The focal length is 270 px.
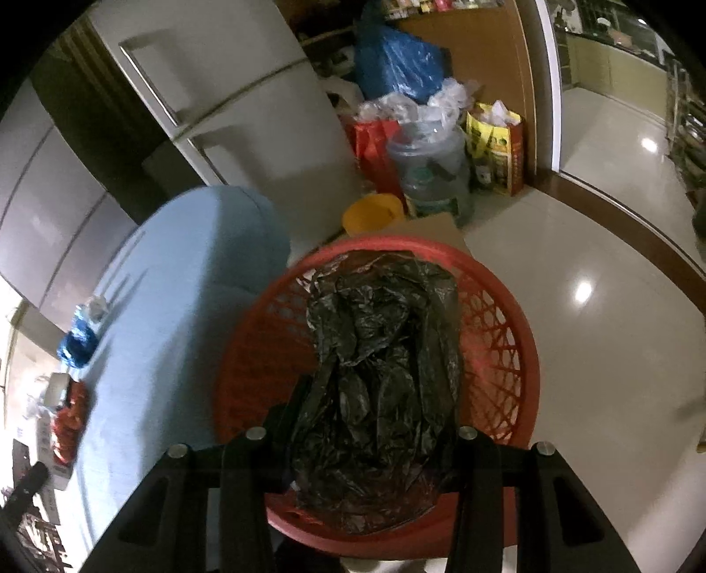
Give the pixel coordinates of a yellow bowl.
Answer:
[373,213]

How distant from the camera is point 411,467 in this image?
7.4cm

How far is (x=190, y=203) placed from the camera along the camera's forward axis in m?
0.392

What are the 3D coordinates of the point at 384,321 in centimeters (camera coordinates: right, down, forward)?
(0.9, 0.4, 9.3)

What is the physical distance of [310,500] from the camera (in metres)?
0.071

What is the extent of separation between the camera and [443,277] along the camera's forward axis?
11.0 cm

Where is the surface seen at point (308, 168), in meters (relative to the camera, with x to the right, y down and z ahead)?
(-0.175, -0.500, 0.856)

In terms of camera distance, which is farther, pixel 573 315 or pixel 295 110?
pixel 295 110

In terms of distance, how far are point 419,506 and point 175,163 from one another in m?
1.561

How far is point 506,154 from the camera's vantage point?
756 millimetres

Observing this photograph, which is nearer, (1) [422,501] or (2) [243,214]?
(1) [422,501]

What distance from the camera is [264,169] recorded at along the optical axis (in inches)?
30.45

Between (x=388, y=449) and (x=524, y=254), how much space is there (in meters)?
0.919

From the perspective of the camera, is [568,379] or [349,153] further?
[349,153]

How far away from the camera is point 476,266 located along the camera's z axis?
186 mm

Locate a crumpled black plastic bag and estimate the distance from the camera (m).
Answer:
[380, 366], 0.087 m

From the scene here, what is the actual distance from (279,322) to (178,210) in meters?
0.365

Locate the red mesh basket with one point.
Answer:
(508, 352)

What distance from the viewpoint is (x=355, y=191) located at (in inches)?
40.30

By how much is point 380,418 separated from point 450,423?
0.024 m

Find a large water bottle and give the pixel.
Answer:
(433, 176)
